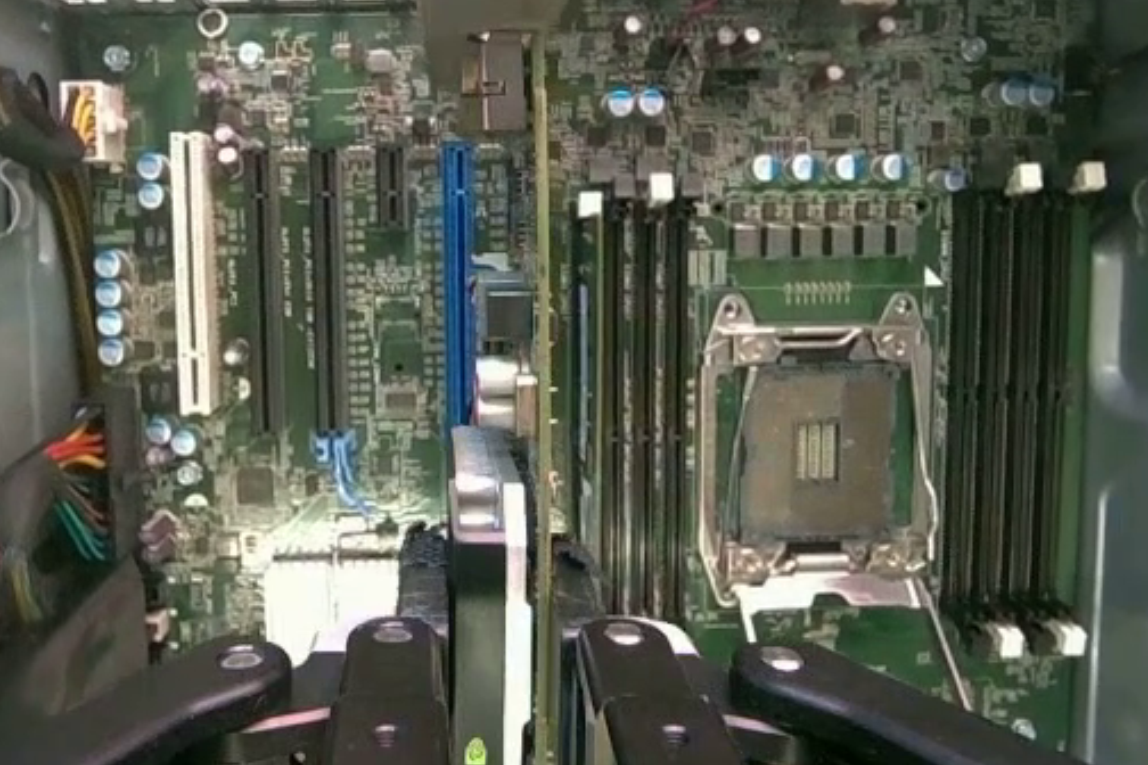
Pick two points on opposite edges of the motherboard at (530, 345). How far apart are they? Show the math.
Actual span ≈ 31.6 cm
Edge pixels: (101, 350), (1081, 340)
Apparent span = √((1081 − 101)² + (350 − 340)²) = 980 px
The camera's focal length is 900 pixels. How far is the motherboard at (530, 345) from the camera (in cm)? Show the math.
Distance from the camera = focal length × actual span ÷ apparent span = 900 × 31.6 ÷ 980 = 29.0 cm
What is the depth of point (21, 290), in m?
0.251
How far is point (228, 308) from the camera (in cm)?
28.4
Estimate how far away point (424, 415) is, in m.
0.288
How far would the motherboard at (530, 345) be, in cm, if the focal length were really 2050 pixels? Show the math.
Distance from the camera = focal length × actual span ÷ apparent span = 2050 × 31.6 ÷ 980 = 66.1 cm
